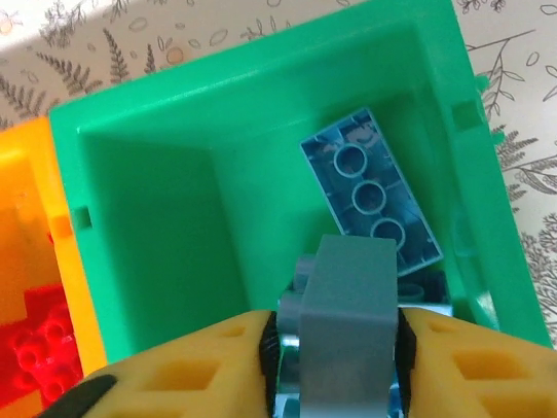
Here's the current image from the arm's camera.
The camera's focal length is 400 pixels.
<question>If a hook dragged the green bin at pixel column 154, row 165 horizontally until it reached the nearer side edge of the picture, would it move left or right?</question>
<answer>Left.</answer>
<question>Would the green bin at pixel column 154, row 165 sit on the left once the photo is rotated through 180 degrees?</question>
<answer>No.</answer>
